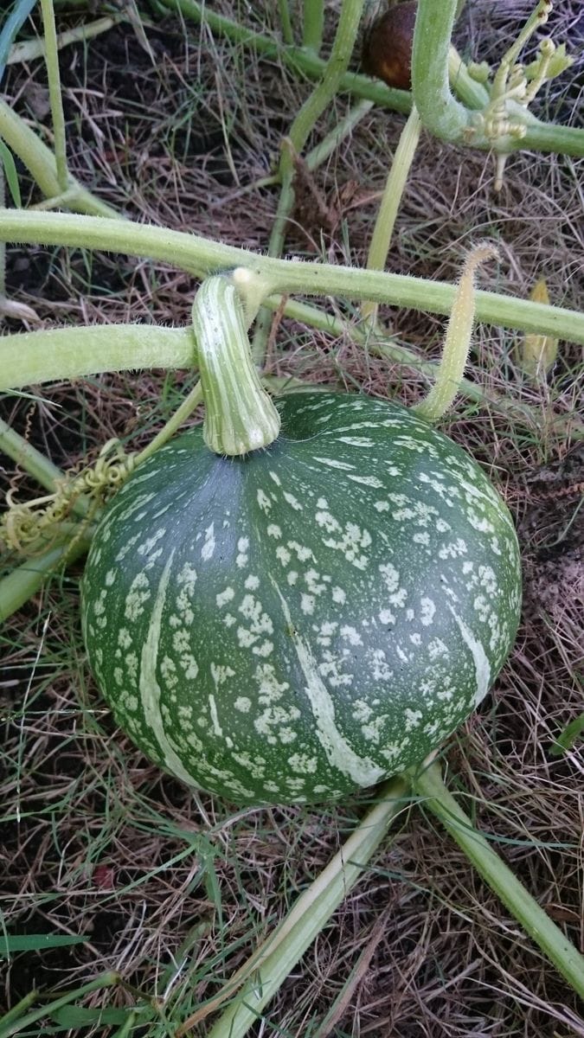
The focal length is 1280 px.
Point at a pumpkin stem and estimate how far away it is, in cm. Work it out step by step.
Position in the image: (230, 373)
Opposite edges: (211, 277), (244, 453)
Span in the image = sqrt((244 - 211)**2 + (453 - 277)**2) = 179 px
True span ~ 6.9 cm
Distance from the camera = focal length * true span / span in the image = 1280 * 6.9 / 179 = 49.3 cm
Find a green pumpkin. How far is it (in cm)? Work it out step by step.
Position in the image: (300, 602)
Opposite edges: (101, 686), (510, 518)
Span in the image = sqrt((510 - 101)**2 + (686 - 518)**2) = 442 px
True span ~ 17.6 cm
Distance from the camera = focal length * true span / span in the image = 1280 * 17.6 / 442 = 51.0 cm
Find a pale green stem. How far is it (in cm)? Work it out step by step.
Position in the image: (392, 201)
Opposite edges: (362, 316), (414, 105)
Span in the image = sqrt((414 - 362)**2 + (316 - 105)**2) = 217 px
True span ~ 10.6 cm
Distance from the camera = focal length * true span / span in the image = 1280 * 10.6 / 217 = 62.5 cm
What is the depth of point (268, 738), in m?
0.50
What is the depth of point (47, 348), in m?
0.43
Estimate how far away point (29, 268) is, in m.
0.71
